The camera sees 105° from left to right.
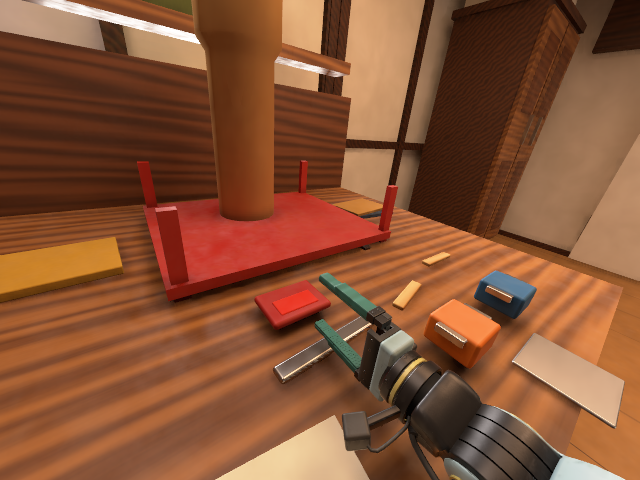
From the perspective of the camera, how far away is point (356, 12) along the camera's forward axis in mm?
1716

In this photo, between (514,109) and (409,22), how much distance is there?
1126 millimetres

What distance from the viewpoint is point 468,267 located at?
2.328 feet

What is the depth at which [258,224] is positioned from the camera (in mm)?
765

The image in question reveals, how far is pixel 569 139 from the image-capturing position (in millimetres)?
2607

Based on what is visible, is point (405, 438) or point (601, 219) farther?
point (601, 219)

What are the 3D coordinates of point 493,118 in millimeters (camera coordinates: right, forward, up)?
(1516, 2147, 1061)

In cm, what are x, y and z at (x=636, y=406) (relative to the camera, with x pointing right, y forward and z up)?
(153.2, 118.9, -80.6)

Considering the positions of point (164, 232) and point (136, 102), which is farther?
point (136, 102)

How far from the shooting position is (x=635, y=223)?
7.524 ft

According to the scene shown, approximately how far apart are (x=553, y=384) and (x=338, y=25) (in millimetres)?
2115

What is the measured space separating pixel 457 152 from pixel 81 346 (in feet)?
9.429

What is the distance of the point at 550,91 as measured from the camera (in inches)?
90.48

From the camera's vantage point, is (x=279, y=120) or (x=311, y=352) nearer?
(x=311, y=352)

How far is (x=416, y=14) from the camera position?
6.627 ft

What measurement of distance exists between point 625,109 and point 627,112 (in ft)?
0.110

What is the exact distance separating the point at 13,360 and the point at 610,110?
159.23 inches

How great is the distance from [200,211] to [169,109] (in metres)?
0.409

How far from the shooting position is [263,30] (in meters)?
0.587

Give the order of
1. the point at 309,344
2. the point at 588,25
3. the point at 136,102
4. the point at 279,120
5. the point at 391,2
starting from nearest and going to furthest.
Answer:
the point at 309,344 → the point at 136,102 → the point at 279,120 → the point at 391,2 → the point at 588,25

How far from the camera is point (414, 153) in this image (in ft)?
9.378

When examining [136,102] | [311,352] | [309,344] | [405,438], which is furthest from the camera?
[136,102]

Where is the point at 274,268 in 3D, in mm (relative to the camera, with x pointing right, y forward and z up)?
(-107, 576, -67)
